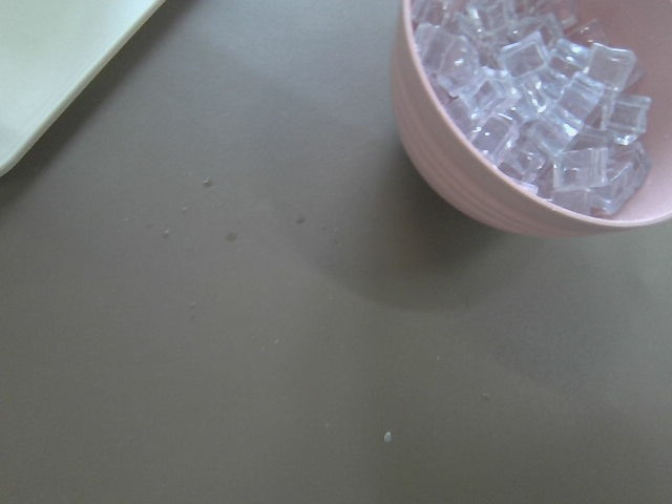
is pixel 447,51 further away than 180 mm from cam Yes.
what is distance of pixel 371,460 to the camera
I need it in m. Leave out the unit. 0.286
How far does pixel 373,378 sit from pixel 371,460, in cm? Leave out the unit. 4.7
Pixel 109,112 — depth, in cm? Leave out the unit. 29.2
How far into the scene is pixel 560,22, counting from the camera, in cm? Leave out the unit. 30.8
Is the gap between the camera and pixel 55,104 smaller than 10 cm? No.
